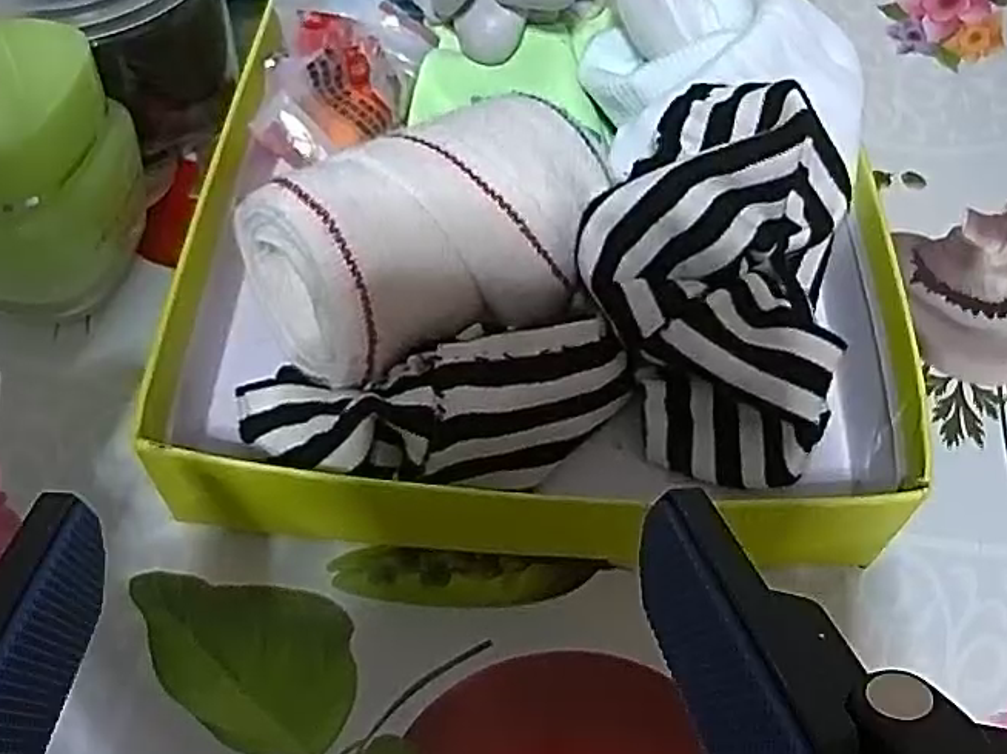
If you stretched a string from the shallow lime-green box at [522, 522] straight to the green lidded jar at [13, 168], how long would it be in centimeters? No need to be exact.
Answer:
13
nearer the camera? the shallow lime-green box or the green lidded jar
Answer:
shallow lime-green box
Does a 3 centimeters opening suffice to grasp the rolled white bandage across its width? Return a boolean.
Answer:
false
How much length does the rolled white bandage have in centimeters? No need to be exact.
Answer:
8
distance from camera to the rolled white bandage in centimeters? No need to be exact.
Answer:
18
